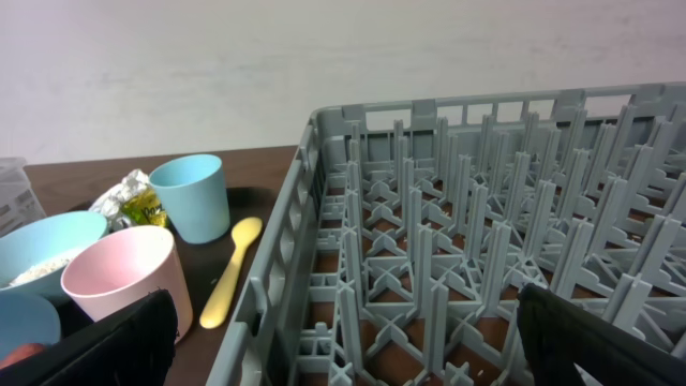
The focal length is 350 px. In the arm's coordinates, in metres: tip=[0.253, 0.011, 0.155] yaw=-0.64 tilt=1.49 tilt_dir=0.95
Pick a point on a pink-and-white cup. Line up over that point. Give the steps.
Pink-and-white cup: pixel (127, 267)
Going straight down, the gripper lands: below the picture
Offset right in the picture ≈ -0.195 m
Offset up in the picture ≈ 0.154 m
Picture right, in the arm's axes = (cos(yaw), sin(yaw)) = (cos(-0.64), sin(-0.64)) = (0.802, -0.597)
Picture up, in the arm's axes = (-sin(yaw), cos(yaw)) = (0.597, 0.802)
Move = offset right × picture right + offset up × picture up = -0.195 × (0.802, -0.597) + 0.154 × (0.597, 0.802) = (-0.064, 0.240) m
Goal = tip + move = (0.253, 0.011) + (-0.064, 0.240) = (0.189, 0.251) m
Distance to move = √((-0.064)² + 0.240²) = 0.248 m
Already lined up (within 0.02 m)? 0.248 ≥ 0.02, so no
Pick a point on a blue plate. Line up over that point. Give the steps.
Blue plate: pixel (29, 320)
Going straight down, the gripper lands: below the picture
Offset right in the picture ≈ -0.269 m
Offset up in the picture ≈ 0.123 m
Picture right, in the arm's axes = (cos(yaw), sin(yaw)) = (cos(-0.64), sin(-0.64)) = (0.802, -0.597)
Picture up, in the arm's axes = (-sin(yaw), cos(yaw)) = (0.597, 0.802)
Move = offset right × picture right + offset up × picture up = -0.269 × (0.802, -0.597) + 0.123 × (0.597, 0.802) = (-0.142, 0.259) m
Goal = tip + move = (0.253, 0.011) + (-0.142, 0.259) = (0.111, 0.270) m
Distance to move = √((-0.142)² + 0.259²) = 0.295 m
Already lined up (within 0.02 m)? 0.295 ≥ 0.02, so no
